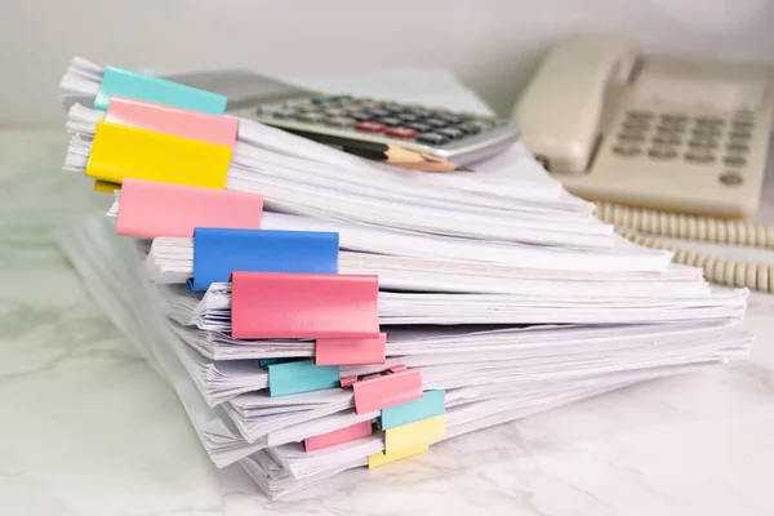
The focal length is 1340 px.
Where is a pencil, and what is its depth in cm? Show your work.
Position in the image: (386, 152)
Edge pixels: (283, 128), (470, 170)
Apparent span = √((470 - 283)² + (170 - 128)²) = 192 px
Physical span ≈ 7.1 cm
Distance = focal length · physical span / apparent span = 1340 · 7.1 / 192 = 49.6 cm
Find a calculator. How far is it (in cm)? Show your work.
Position in the image: (356, 116)
Edge pixels: (168, 78), (511, 142)
Apparent span = √((511 - 168)² + (142 - 78)²) = 349 px
Physical span ≈ 14.2 cm
Distance = focal length · physical span / apparent span = 1340 · 14.2 / 349 = 54.5 cm
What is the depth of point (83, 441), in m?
0.457
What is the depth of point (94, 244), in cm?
57.6
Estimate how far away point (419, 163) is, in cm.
49.7
